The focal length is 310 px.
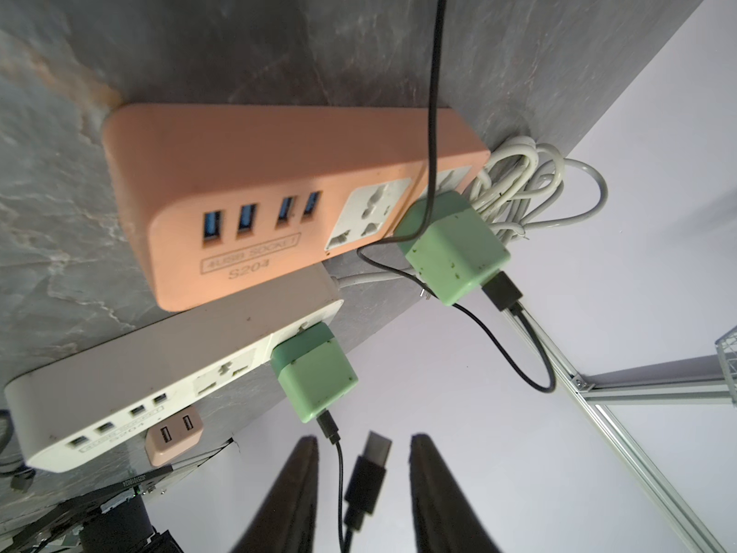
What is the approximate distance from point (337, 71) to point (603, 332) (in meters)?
0.75

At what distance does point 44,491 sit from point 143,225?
0.977 feet

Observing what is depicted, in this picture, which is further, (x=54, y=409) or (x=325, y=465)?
(x=325, y=465)

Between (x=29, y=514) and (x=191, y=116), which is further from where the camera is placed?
(x=29, y=514)

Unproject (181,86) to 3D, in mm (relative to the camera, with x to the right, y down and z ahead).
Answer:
(-48, -46, 77)

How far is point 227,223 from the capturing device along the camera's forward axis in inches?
3.19

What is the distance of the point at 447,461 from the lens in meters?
0.71

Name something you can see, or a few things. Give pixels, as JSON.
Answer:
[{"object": "cable", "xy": [349, 532]}]

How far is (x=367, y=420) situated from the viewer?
722 mm

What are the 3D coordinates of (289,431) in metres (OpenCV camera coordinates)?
(-0.182, 0.330, 0.707)

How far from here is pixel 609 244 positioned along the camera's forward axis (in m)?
0.53

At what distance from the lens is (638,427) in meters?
0.70

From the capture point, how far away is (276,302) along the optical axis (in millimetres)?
181

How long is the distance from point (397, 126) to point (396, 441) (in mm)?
717

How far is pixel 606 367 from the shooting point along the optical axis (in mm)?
695

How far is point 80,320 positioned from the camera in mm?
117

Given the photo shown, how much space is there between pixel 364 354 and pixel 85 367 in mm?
661

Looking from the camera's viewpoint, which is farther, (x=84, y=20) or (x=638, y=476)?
(x=638, y=476)
